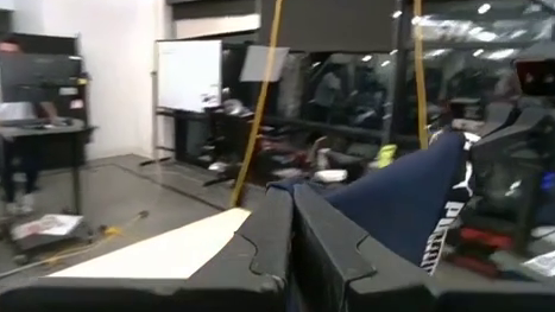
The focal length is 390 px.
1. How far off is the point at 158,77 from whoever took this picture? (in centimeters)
Approximately 488.8 cm.
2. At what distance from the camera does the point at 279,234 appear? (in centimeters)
About 7.8 cm from the camera.
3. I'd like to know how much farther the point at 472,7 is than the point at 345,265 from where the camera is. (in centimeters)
297.8 cm behind.
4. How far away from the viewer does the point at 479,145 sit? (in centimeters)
The depth is 35.6 cm.
